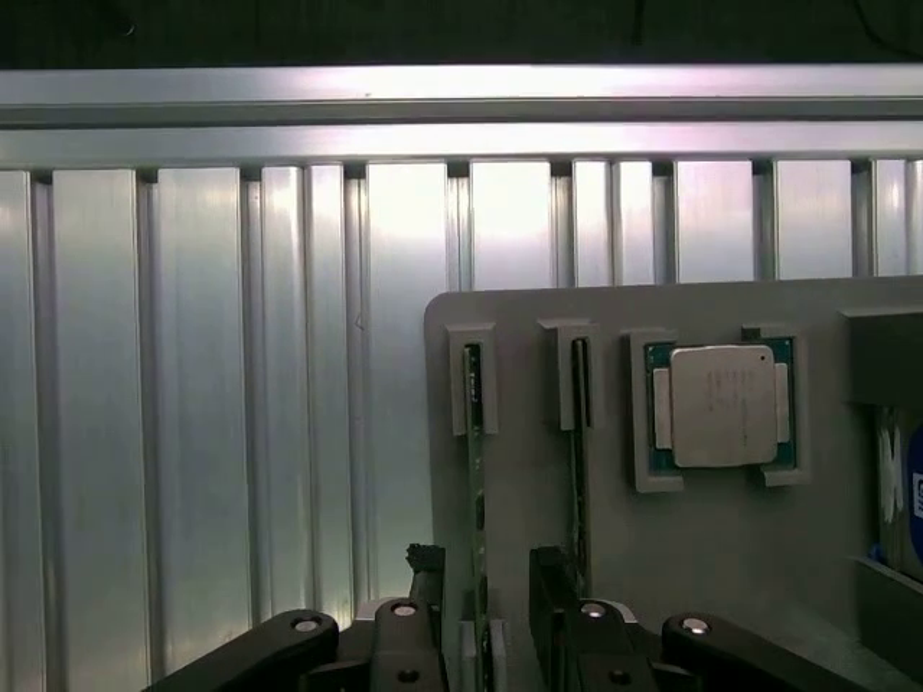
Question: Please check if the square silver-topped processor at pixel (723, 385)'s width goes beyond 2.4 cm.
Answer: Yes.

